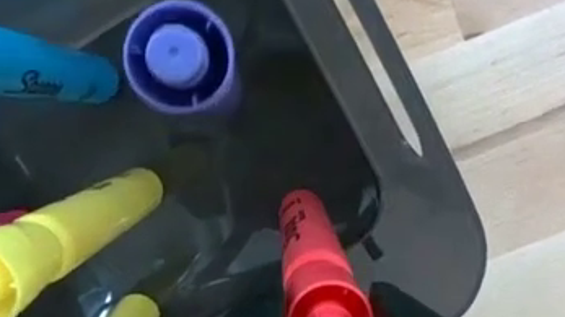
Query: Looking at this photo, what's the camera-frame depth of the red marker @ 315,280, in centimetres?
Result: ~10.0 centimetres
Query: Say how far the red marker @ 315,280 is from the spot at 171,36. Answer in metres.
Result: ~0.051 metres
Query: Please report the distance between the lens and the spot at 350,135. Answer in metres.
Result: ~0.211 metres
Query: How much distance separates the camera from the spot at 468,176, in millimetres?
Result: ~214 millimetres
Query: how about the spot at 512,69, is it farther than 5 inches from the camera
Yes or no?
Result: yes
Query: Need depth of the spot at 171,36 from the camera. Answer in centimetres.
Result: ~8.6 centimetres
